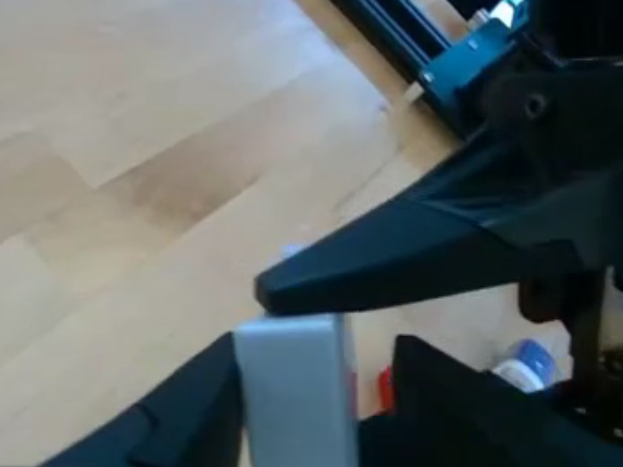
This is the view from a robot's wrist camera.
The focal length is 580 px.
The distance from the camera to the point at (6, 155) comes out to 28 cm.
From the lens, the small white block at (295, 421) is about 9 cm away.
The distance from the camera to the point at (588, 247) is 10 cm.
